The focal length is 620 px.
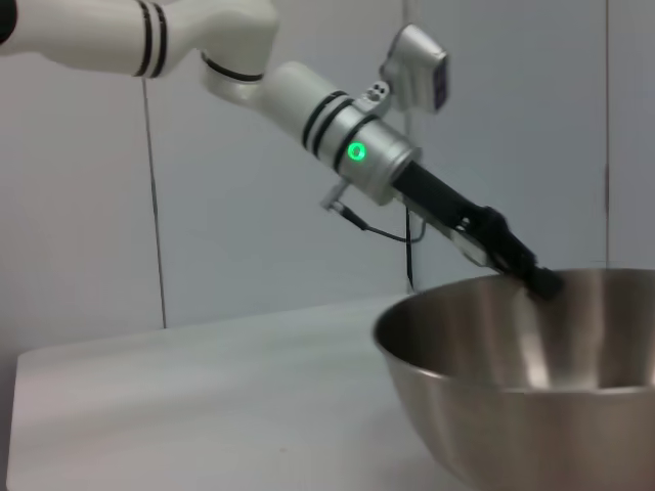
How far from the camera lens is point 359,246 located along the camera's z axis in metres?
1.002

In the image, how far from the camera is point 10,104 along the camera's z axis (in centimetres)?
76.7

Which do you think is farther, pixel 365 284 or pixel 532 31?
pixel 365 284

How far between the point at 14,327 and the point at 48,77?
319mm

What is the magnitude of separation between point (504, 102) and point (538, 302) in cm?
40.9

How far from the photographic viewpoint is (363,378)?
0.637 m

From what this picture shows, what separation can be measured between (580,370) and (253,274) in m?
0.564

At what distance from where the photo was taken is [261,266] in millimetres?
935

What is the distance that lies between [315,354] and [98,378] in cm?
23.7

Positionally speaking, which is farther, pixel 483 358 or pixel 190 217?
pixel 190 217

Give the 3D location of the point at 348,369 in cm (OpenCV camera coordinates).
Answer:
(1.5, 13.2, 66.5)

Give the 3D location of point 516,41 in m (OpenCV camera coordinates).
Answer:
(0.226, -0.255, 0.776)

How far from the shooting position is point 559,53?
0.716 m

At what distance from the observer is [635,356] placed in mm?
438

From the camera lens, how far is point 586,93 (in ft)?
2.254

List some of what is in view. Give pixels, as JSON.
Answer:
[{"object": "bowl", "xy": [532, 389]}]

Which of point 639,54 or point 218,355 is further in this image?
point 218,355

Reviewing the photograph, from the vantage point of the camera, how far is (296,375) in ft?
2.137
